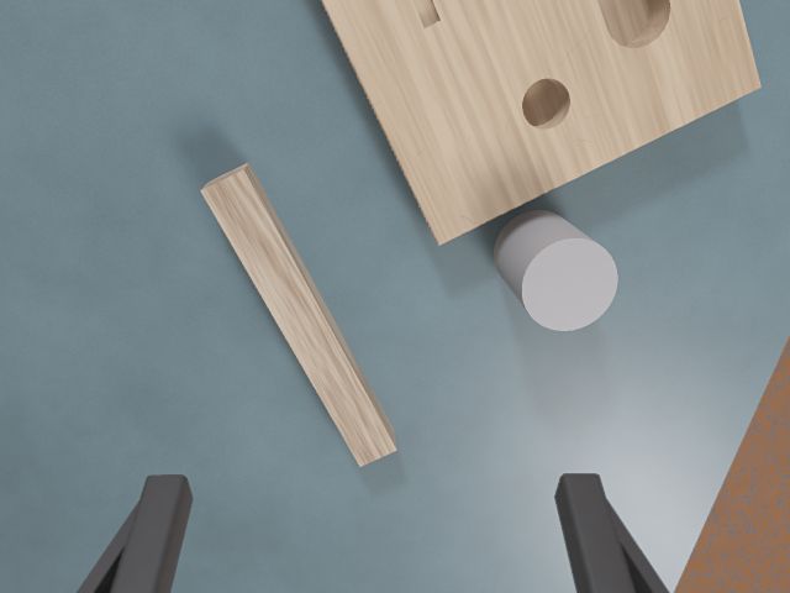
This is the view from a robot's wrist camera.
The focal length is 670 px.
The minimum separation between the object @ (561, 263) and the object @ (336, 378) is 66 millimetres.
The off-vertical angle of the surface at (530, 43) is 90 deg.
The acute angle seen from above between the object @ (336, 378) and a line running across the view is 65 deg.
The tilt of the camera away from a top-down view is 21 deg.
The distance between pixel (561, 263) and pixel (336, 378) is 93 millimetres.
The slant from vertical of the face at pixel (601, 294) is 90 deg.
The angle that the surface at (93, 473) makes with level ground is 0 deg.
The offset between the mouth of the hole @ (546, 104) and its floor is 11 millimetres.
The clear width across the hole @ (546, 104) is 16 millimetres.
